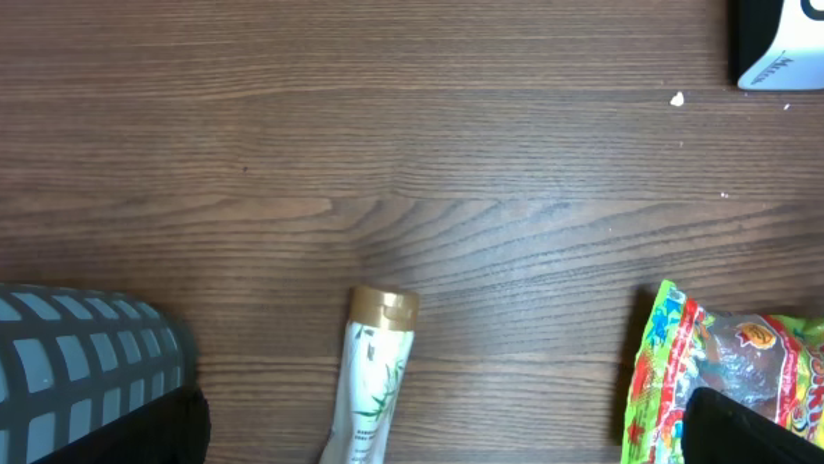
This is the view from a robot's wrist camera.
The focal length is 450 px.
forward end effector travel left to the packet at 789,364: 6.9 inches
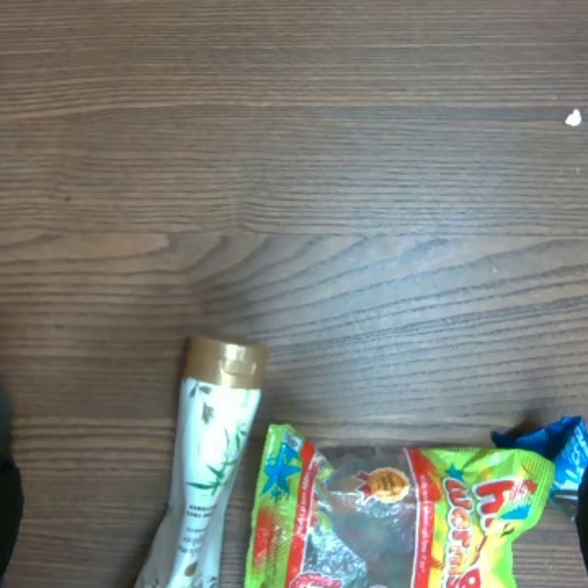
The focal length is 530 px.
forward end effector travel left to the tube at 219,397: 6.8 inches
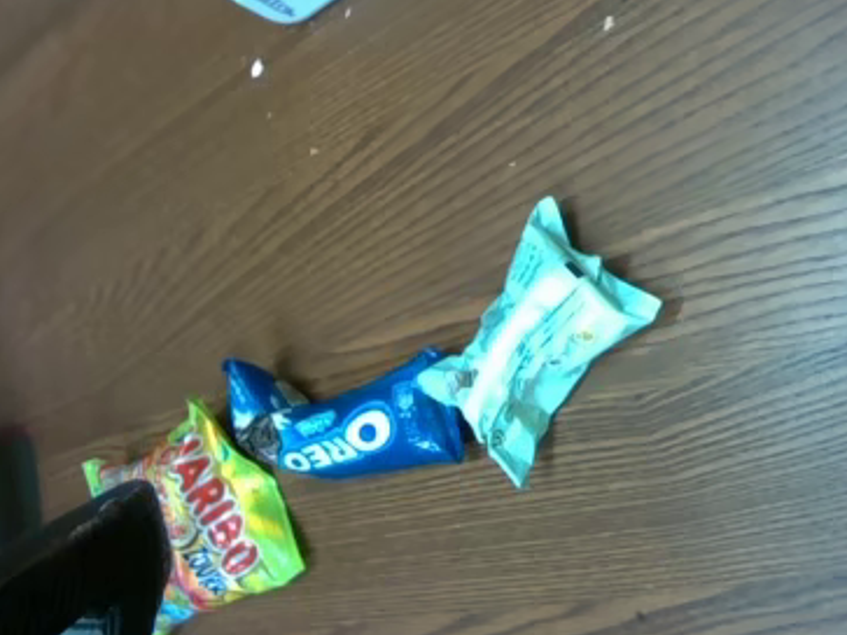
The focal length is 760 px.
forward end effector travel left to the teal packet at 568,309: 8.9 inches
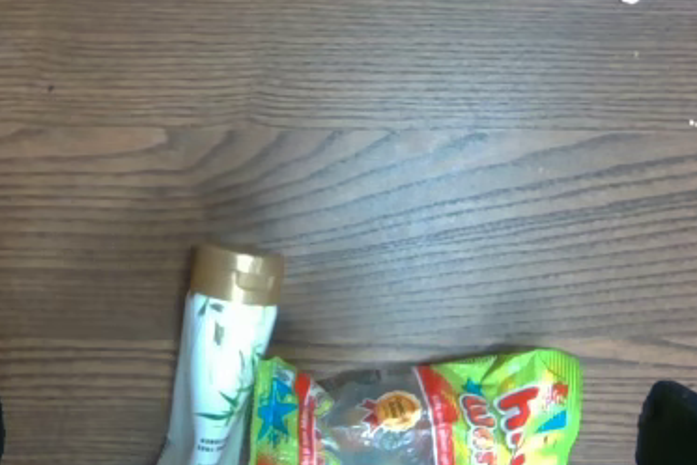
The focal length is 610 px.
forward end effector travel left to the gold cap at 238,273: 7.3 inches
